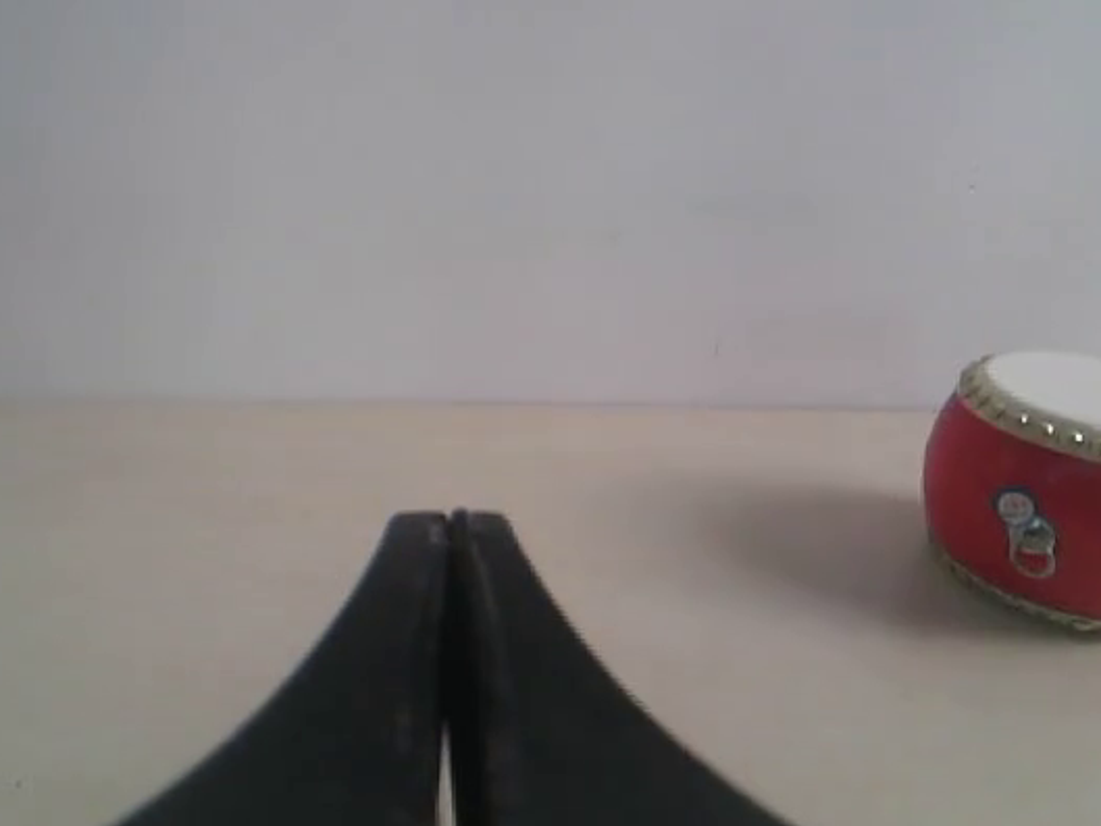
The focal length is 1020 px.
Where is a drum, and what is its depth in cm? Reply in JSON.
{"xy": [1031, 492], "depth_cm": 47.6}
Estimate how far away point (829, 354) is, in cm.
71.7
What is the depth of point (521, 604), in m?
0.094
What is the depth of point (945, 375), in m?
0.727
